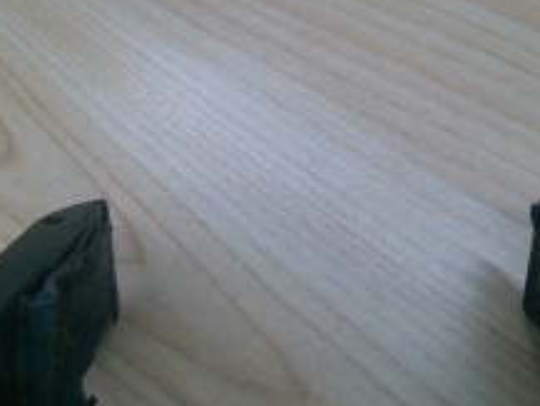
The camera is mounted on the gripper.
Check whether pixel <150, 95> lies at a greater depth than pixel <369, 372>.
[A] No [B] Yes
[B]
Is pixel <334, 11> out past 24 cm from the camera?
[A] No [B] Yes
[A]
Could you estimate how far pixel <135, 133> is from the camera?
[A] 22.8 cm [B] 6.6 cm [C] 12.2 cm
[C]
